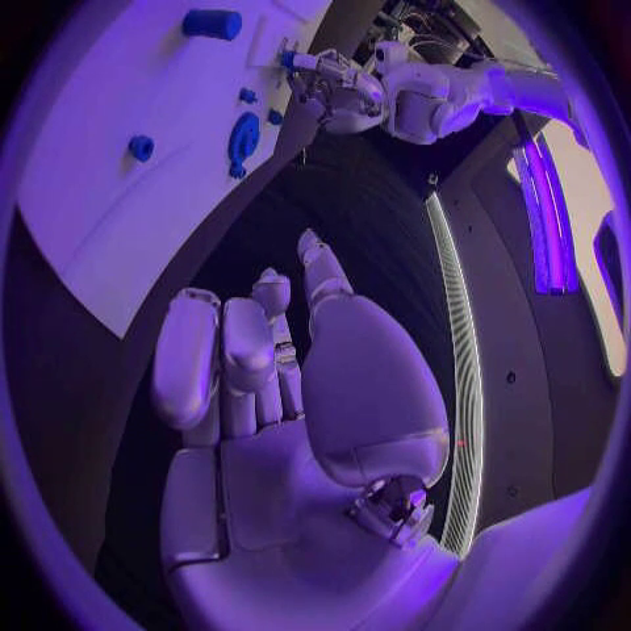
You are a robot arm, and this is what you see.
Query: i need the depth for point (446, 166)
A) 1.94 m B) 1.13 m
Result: A
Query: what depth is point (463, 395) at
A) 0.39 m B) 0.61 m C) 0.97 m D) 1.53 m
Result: C
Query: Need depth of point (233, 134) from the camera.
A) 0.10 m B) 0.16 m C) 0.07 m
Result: B
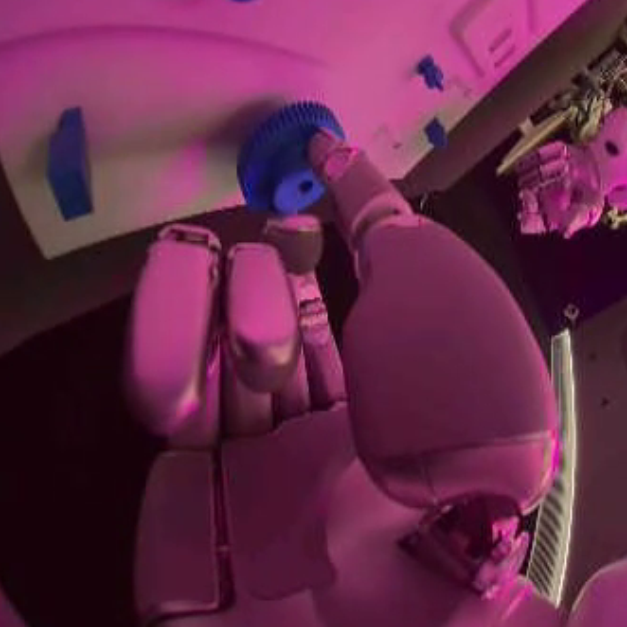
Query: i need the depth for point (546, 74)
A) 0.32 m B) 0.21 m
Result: B
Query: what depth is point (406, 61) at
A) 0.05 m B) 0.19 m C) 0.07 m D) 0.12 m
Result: D
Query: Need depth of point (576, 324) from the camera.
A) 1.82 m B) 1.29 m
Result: A
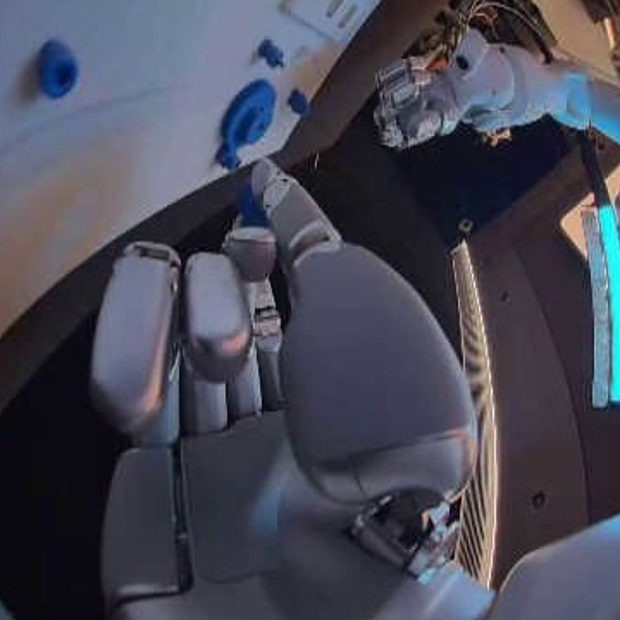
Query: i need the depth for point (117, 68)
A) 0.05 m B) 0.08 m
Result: A
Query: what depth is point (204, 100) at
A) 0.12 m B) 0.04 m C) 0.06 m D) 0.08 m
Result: A
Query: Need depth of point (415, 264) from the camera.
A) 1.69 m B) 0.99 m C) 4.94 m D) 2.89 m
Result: A
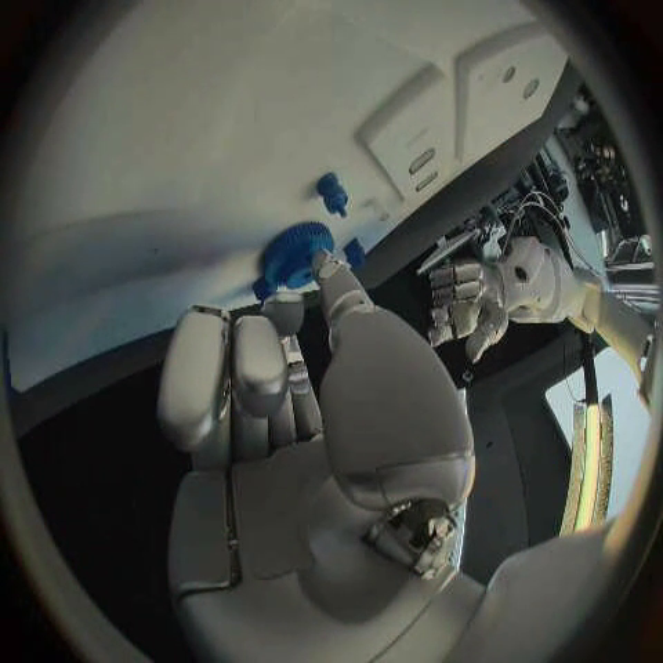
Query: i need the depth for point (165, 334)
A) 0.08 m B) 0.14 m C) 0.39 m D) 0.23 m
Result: B
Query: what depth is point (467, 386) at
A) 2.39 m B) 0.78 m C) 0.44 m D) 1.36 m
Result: A
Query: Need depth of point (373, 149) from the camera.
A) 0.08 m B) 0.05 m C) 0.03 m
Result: A
